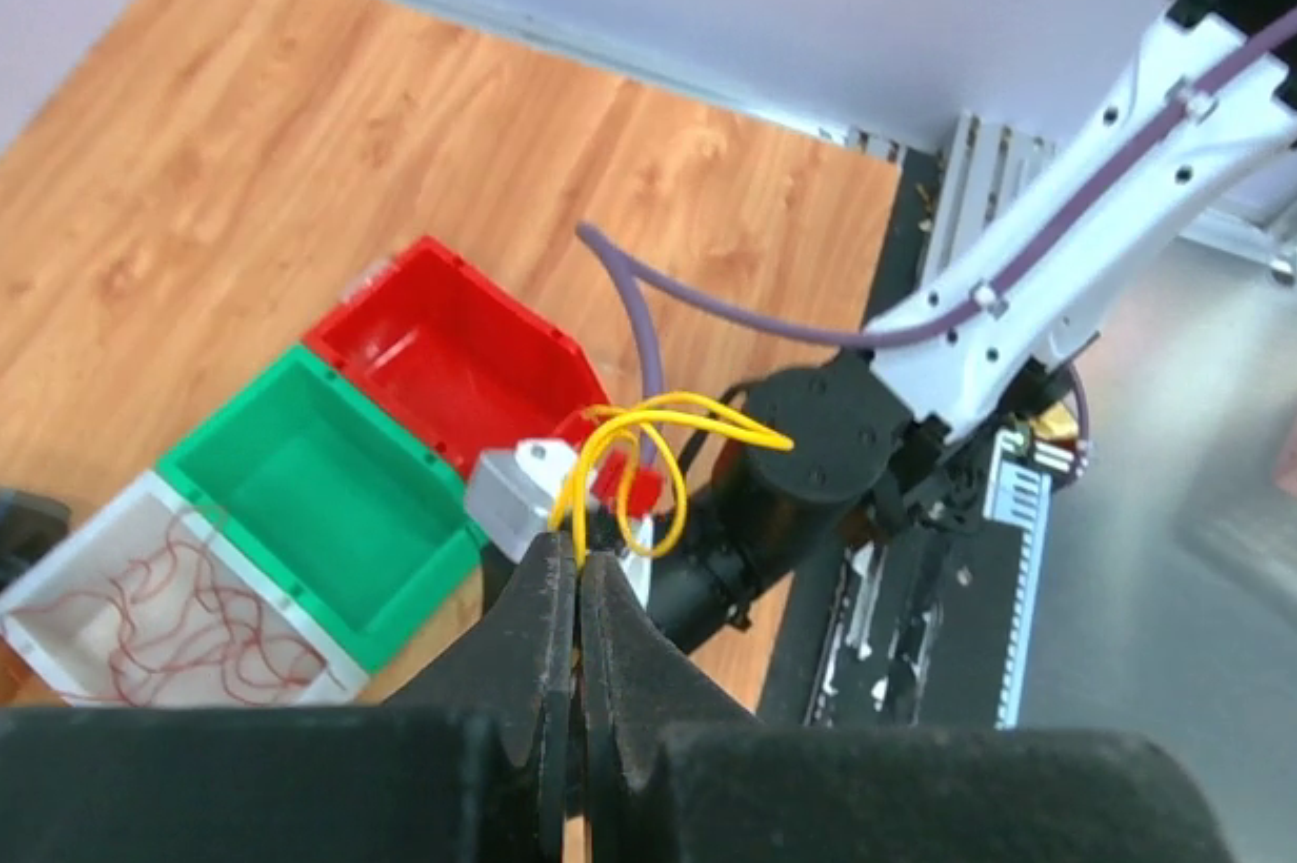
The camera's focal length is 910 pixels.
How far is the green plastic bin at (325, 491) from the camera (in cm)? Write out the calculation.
Actual size ≈ 18.5 cm
Edges: (229, 399), (441, 601)
Size in the image = √((441 − 229)² + (601 − 399)²) = 293 px
Depth = focal length × actual size / size in the image = 910 × 18.5 / 293 = 57.5 cm
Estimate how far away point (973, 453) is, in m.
0.679
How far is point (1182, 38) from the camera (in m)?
0.318
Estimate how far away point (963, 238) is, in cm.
77.4
